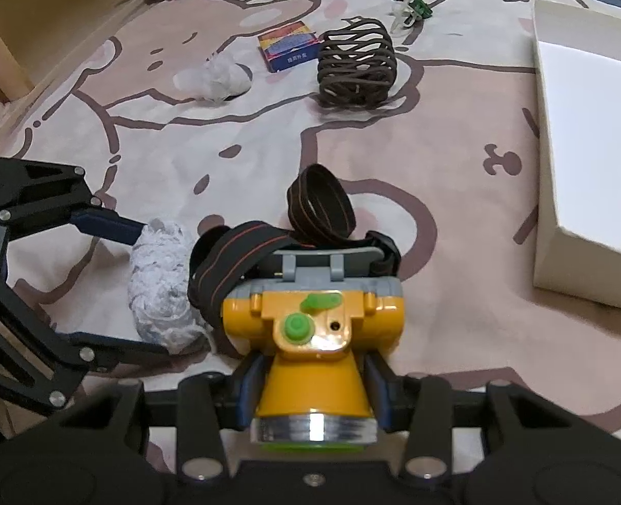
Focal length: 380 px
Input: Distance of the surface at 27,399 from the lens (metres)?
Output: ~0.116 m
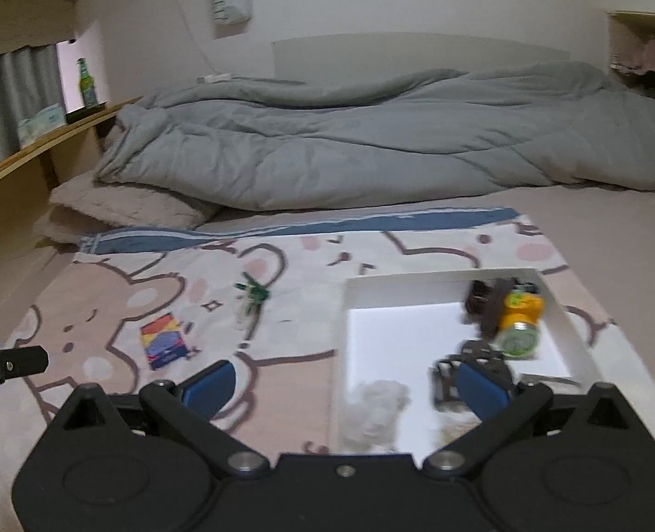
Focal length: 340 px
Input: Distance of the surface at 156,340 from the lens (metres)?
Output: ~0.439 m
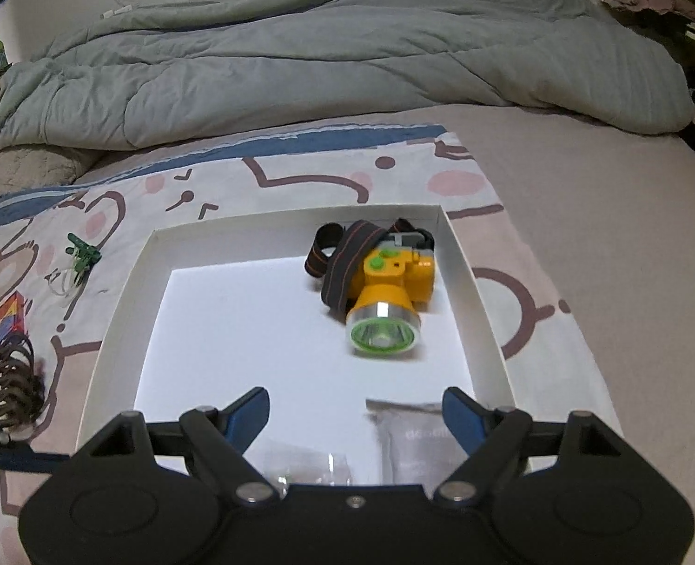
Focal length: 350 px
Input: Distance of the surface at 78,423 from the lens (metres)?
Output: ~0.208 m
